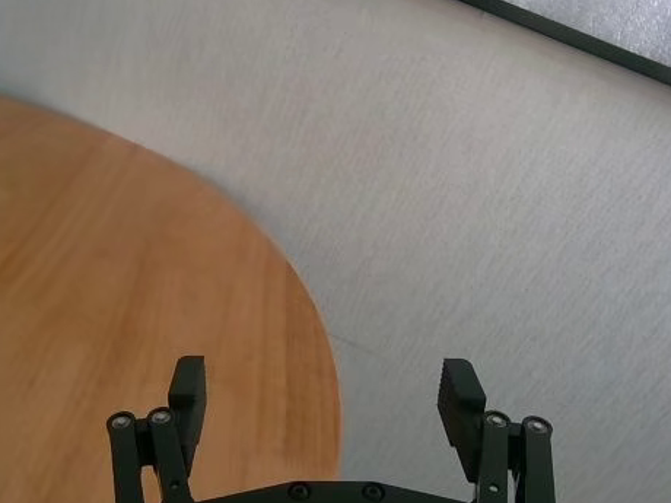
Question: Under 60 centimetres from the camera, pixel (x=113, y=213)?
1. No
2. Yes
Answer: 2

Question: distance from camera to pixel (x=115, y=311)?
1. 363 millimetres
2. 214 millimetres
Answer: 1

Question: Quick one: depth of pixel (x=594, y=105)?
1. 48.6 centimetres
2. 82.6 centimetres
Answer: 1

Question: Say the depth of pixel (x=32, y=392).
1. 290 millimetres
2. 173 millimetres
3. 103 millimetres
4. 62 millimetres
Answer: 1

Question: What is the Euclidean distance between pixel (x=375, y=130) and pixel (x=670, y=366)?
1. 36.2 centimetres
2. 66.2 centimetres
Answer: 1

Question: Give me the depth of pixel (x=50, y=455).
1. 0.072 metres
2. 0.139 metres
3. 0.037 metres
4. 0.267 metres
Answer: 4

